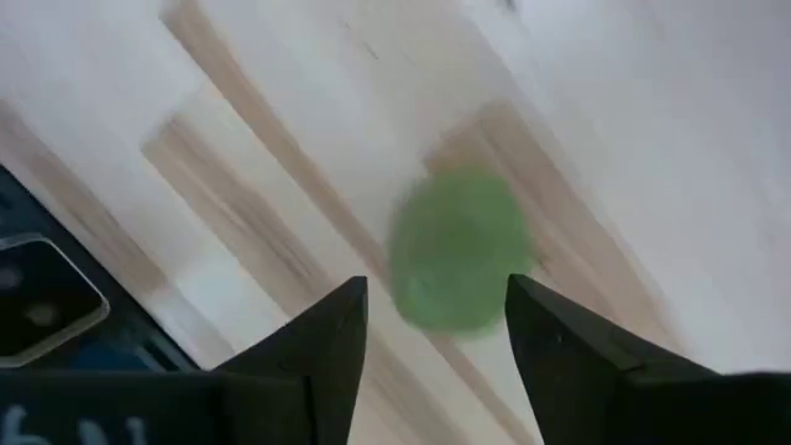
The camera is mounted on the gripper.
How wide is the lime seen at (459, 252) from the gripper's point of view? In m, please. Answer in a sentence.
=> It's about 0.059 m across.
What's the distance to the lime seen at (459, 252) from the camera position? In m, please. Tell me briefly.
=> About 0.164 m from the camera.
